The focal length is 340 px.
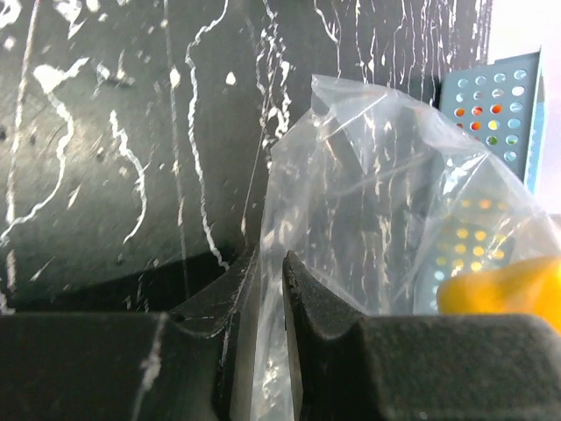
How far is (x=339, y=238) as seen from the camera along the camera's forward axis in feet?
0.683

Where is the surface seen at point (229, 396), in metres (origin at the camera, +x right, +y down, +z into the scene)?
(-0.009, 0.035, 0.065)

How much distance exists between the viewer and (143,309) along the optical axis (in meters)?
0.117

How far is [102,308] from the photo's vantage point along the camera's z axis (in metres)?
0.106

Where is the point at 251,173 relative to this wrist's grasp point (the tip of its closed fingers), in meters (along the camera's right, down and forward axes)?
(-0.008, -0.036, 0.002)

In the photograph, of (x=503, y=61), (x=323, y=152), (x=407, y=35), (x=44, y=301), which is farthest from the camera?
(x=503, y=61)

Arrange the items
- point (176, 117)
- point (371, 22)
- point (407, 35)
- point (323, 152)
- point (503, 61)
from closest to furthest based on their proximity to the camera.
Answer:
point (176, 117) < point (323, 152) < point (371, 22) < point (407, 35) < point (503, 61)

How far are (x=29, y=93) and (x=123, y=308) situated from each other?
0.068 meters

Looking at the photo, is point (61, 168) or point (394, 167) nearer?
point (61, 168)

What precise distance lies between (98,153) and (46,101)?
0.060 ft

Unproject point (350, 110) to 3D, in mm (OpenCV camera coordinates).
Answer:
(46, -63, 209)

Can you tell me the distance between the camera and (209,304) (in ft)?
0.277

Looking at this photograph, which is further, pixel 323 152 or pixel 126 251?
pixel 323 152

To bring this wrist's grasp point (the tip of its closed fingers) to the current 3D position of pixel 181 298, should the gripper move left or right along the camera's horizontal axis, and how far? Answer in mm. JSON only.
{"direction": "left", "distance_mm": 33}

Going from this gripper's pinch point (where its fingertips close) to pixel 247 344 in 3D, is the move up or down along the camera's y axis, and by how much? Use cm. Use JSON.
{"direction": "down", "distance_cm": 1.8}

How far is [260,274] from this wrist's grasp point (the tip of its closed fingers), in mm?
9

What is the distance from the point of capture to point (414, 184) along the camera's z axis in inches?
9.41

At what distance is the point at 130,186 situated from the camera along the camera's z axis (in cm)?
10.9

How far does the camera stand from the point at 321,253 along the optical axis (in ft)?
0.651

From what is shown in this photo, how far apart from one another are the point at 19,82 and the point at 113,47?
2.8cm

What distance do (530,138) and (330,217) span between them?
8.59 inches

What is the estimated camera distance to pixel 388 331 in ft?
0.106

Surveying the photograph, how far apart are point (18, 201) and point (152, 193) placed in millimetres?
38

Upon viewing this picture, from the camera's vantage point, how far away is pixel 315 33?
0.584 feet

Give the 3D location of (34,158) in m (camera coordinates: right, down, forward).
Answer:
(-0.062, -0.014, 0.088)

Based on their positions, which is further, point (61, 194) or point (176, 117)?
point (176, 117)

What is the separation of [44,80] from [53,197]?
31 millimetres
